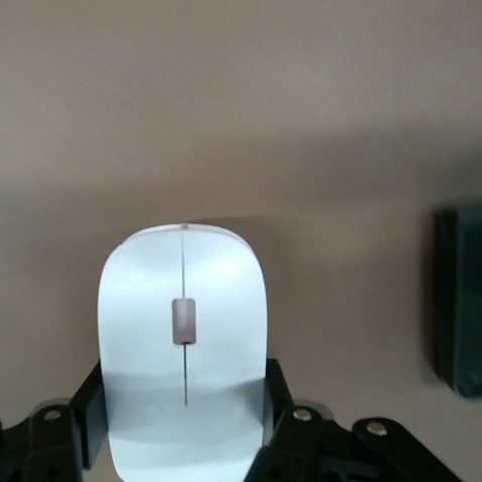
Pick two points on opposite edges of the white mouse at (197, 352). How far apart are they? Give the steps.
Actual size ≈ 5.4 cm
Endpoints: (100, 352), (265, 352)
Size in pixels = 265 − 100 = 165 px
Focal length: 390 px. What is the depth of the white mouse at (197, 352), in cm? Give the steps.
Depth = focal length × actual size / size in pixels = 390 × 5.4 / 165 = 12.8 cm
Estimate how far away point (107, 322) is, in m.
0.12
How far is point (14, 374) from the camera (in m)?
0.17
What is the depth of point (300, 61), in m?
0.14
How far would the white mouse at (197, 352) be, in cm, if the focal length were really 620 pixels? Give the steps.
Depth = focal length × actual size / size in pixels = 620 × 5.4 / 165 = 20.3 cm
